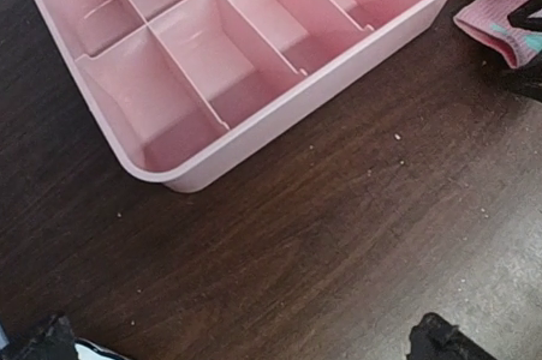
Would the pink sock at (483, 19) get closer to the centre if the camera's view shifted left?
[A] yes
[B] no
B
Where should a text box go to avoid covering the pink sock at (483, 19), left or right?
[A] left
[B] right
A
